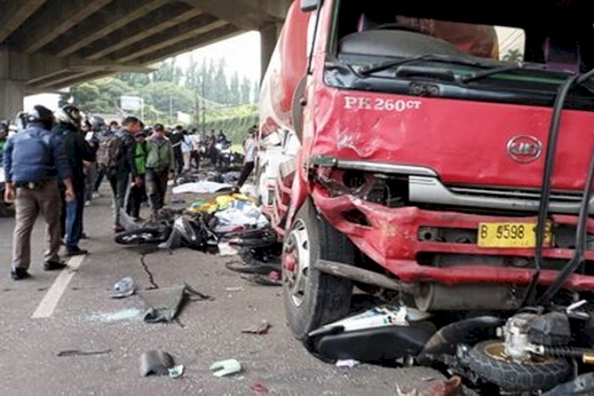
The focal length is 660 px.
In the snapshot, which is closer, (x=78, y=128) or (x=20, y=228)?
(x=20, y=228)

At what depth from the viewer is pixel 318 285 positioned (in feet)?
14.5

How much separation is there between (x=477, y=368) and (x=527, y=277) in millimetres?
639

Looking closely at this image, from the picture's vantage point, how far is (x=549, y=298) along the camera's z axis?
3838mm

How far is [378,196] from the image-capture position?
3.97m

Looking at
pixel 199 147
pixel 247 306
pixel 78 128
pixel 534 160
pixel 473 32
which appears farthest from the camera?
pixel 199 147

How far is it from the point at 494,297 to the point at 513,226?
444 millimetres

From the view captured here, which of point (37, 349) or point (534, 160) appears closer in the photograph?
point (534, 160)

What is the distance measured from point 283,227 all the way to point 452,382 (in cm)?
260

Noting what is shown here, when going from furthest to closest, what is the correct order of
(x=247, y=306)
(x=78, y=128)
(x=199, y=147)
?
(x=199, y=147)
(x=78, y=128)
(x=247, y=306)

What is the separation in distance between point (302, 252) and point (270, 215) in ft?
9.70

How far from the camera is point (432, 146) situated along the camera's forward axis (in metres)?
3.79

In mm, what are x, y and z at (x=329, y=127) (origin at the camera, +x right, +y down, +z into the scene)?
(190, -415, 3924)

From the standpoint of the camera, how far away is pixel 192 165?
27719 mm

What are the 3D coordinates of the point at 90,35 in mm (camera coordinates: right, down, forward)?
(-9433, -7441, 30297)

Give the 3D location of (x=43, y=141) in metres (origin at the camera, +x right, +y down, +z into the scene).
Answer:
(-2.70, -0.60, 7.05)

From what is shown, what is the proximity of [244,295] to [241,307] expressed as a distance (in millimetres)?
447

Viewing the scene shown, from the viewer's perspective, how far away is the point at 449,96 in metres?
3.82

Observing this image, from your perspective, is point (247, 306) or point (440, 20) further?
point (247, 306)

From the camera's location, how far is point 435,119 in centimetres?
380

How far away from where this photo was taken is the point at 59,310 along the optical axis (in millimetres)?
5773

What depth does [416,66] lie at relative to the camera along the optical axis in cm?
393

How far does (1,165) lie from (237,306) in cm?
777
